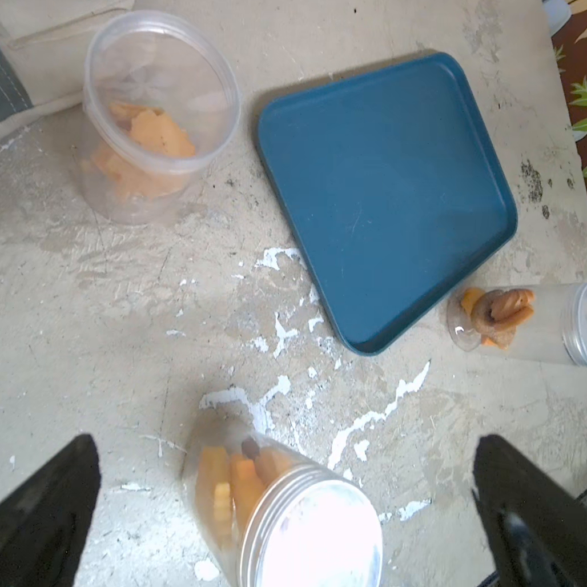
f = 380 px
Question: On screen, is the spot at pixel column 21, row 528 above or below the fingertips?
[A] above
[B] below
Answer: B

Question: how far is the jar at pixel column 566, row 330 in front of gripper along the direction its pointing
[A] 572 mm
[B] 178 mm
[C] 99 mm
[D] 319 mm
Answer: B

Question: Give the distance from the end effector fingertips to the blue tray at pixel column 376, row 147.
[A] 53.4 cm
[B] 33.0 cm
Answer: B

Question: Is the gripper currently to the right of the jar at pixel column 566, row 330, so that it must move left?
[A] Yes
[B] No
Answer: B

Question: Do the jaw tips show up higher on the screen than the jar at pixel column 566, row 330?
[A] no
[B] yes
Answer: A

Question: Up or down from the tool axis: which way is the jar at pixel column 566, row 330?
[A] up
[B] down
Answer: B

